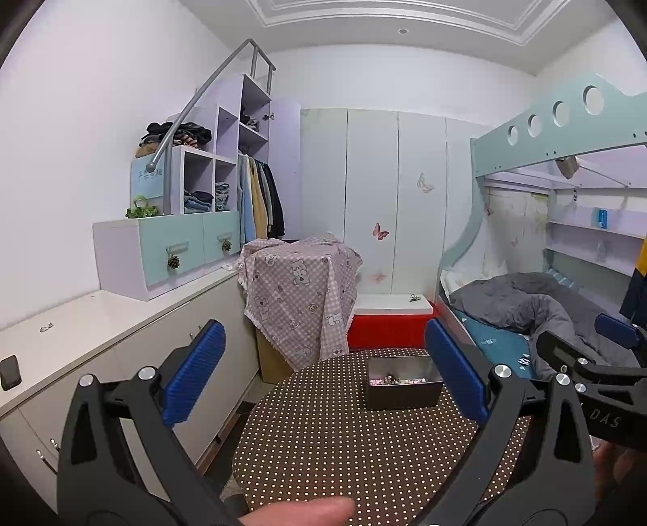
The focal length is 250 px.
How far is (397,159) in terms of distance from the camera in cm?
175.3

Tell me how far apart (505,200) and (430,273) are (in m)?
0.91

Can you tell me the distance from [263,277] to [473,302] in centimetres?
128.7

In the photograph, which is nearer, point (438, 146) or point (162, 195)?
point (162, 195)

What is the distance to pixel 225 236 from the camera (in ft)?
4.02

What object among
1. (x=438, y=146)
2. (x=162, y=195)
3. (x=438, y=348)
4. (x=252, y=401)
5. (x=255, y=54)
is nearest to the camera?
(x=438, y=348)

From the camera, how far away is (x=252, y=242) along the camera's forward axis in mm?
1340

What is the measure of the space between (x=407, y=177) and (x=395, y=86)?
31.05 inches

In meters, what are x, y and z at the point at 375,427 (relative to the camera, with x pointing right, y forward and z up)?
(0.088, 0.351, -0.309)

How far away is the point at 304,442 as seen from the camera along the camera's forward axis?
319 mm

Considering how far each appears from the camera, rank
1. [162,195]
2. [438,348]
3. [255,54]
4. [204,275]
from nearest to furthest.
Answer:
1. [438,348]
2. [162,195]
3. [204,275]
4. [255,54]

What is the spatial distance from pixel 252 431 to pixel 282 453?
0.07 meters

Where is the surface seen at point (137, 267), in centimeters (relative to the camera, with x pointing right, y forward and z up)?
(-66.0, 69.8, -6.1)

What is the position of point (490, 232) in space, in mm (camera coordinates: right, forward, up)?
(1351, 1716, 145)

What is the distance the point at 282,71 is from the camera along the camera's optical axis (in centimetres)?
174.4

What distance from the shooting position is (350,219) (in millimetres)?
1879

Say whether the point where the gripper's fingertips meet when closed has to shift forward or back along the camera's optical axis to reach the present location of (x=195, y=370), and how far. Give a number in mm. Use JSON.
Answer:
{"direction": "back", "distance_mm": 50}

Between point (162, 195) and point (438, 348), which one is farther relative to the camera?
point (162, 195)

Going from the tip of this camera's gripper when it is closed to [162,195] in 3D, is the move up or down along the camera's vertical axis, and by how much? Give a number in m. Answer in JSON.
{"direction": "up", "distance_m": 0.263}

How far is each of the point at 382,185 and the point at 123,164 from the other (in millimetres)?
1691

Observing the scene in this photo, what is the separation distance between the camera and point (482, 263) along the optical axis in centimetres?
175.9

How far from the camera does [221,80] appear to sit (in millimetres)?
1245

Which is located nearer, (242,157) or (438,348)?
(438,348)

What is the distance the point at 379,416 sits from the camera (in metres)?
0.38

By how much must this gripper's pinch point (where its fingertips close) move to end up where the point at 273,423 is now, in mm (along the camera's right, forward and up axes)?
(-91, 227, -272)

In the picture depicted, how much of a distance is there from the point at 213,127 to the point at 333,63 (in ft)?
4.29

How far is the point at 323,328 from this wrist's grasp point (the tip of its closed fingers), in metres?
1.09
